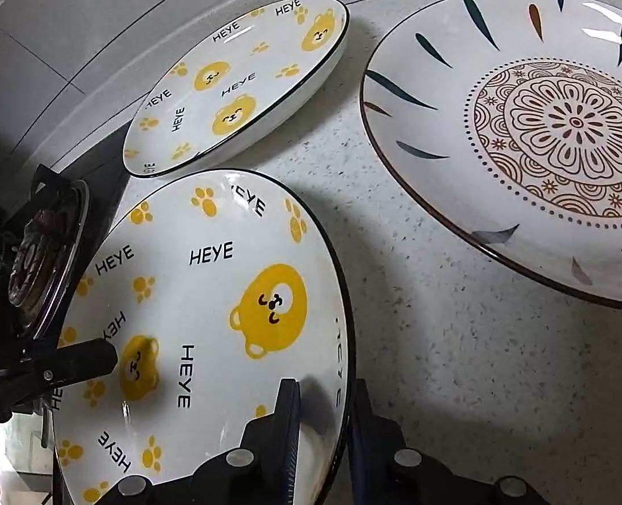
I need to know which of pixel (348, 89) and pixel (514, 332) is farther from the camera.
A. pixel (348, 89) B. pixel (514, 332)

A

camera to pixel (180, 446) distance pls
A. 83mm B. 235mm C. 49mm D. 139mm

D

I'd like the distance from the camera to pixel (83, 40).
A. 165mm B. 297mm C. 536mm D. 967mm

B

